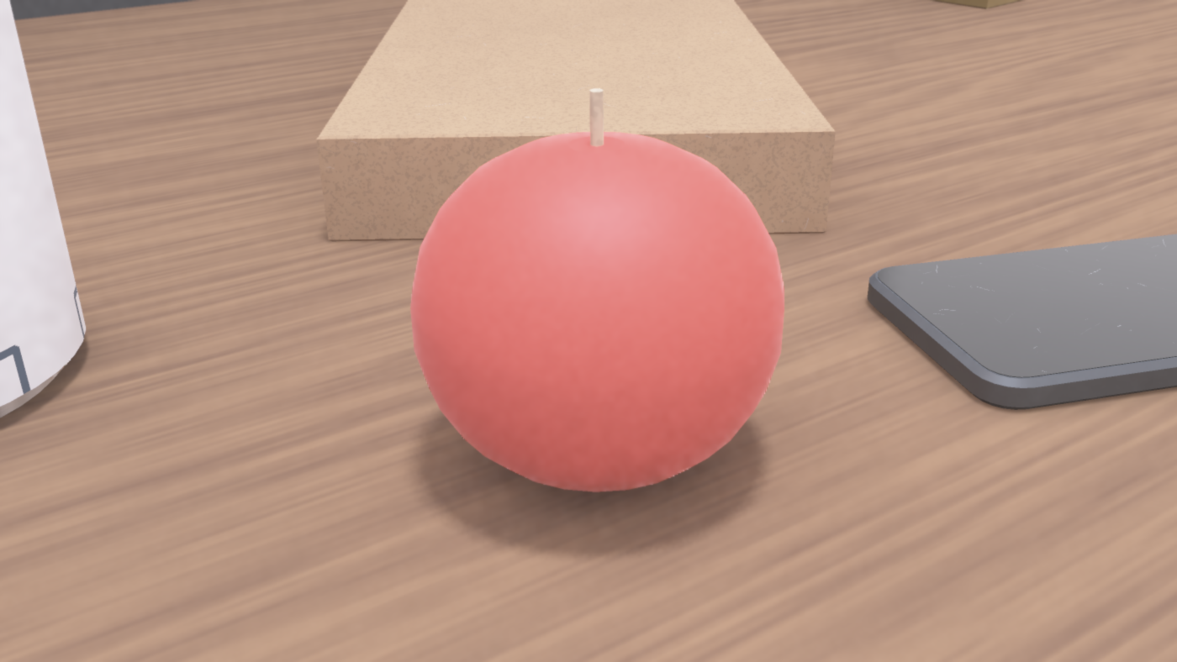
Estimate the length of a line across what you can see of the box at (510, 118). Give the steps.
Actual size ≈ 15.4 cm
Edges: (327, 121), (820, 113)
Apparent size = √((820 - 327)² + (121 - 113)²) = 493 px
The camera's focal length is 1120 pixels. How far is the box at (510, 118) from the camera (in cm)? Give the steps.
Depth = focal length · actual size / apparent size = 1120 · 15.4 / 493 = 35.0 cm
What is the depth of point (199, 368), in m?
0.274
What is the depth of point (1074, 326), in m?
0.272
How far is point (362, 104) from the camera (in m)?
0.364
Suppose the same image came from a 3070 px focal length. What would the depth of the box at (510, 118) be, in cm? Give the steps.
Depth = focal length · actual size / apparent size = 3070 · 15.4 / 493 = 95.9 cm
